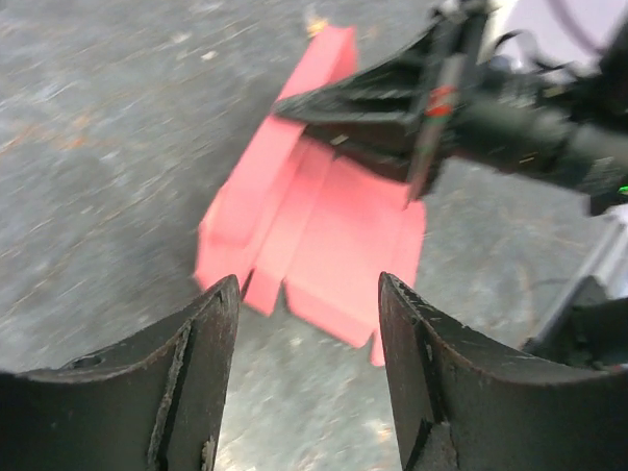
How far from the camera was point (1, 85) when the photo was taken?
234 millimetres

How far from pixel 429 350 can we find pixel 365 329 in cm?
21.2

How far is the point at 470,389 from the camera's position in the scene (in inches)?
2.52

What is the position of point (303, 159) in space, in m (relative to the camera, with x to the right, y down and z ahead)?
(-0.008, -0.059, 0.321)

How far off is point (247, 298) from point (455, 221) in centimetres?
24.4

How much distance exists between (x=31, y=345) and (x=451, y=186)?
38.2 centimetres

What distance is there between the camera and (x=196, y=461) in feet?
0.319

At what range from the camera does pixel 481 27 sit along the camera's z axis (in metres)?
0.226

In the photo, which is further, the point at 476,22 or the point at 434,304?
the point at 434,304

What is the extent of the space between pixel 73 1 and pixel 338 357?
0.308 meters

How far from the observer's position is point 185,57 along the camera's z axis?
313 millimetres

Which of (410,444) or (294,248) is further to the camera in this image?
(294,248)

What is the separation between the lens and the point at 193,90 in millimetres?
305

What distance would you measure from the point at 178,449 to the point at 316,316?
0.654ft

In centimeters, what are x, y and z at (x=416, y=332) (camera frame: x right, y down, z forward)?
(2.4, 2.3, 9.8)

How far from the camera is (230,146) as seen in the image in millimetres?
302

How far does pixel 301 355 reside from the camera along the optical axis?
26.5 centimetres

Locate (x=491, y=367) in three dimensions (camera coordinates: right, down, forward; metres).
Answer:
(0.031, 0.023, 0.071)

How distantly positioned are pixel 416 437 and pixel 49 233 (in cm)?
21.0

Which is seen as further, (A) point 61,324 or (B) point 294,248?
(B) point 294,248

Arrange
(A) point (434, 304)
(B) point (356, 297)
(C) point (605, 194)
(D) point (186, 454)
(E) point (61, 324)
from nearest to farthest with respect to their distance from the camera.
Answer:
(D) point (186, 454) < (E) point (61, 324) < (C) point (605, 194) < (B) point (356, 297) < (A) point (434, 304)

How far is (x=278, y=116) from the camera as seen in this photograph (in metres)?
0.232

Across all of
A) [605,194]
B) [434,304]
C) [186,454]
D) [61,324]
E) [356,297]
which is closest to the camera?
[186,454]
